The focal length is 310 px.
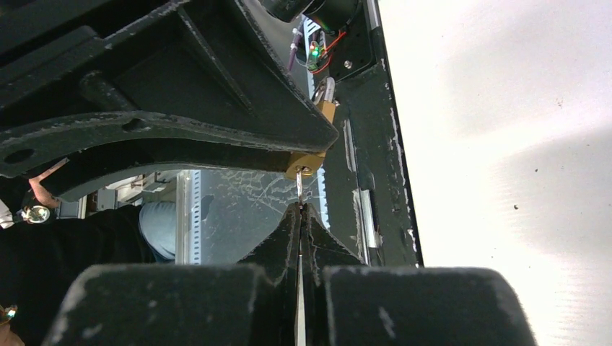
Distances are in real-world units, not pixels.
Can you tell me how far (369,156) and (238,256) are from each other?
30.4 cm

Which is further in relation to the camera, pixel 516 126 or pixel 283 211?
pixel 283 211

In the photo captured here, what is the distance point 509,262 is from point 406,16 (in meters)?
0.294

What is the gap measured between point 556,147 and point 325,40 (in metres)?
0.321

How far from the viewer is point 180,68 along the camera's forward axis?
120 millimetres

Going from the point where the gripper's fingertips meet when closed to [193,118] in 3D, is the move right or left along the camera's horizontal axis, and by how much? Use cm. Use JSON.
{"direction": "left", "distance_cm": 4.1}

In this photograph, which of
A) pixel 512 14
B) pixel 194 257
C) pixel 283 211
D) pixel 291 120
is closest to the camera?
pixel 291 120

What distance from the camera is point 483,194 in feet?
0.966

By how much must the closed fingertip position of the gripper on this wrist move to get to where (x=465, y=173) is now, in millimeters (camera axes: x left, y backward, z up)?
(-161, -159, 18)

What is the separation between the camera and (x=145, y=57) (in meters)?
0.115

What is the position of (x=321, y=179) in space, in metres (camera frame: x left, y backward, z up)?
(-0.024, -0.437, -0.008)

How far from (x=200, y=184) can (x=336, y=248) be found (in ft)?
2.070

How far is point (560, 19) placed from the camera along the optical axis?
0.270 m

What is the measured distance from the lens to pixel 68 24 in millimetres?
100

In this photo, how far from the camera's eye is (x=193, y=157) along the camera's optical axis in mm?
157

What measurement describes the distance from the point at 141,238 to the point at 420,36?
87.9cm

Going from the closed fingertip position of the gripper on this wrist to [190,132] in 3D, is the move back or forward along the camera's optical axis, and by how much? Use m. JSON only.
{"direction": "back", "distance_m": 0.034}

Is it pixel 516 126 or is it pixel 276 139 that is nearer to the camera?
pixel 276 139

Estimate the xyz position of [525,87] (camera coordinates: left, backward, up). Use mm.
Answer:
(-201, -281, 79)

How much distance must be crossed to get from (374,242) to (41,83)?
0.337 m

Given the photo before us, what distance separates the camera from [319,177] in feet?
1.445

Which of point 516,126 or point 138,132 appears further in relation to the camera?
point 516,126

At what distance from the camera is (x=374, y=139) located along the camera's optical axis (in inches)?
15.17

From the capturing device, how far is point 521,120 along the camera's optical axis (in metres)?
0.280

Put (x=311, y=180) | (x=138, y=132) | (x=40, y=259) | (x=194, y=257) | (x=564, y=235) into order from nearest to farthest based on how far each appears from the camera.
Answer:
(x=138, y=132) → (x=564, y=235) → (x=311, y=180) → (x=194, y=257) → (x=40, y=259)

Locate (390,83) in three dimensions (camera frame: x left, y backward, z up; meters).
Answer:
(-0.105, -0.383, 0.111)

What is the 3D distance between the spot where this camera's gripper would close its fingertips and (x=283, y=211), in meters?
0.335
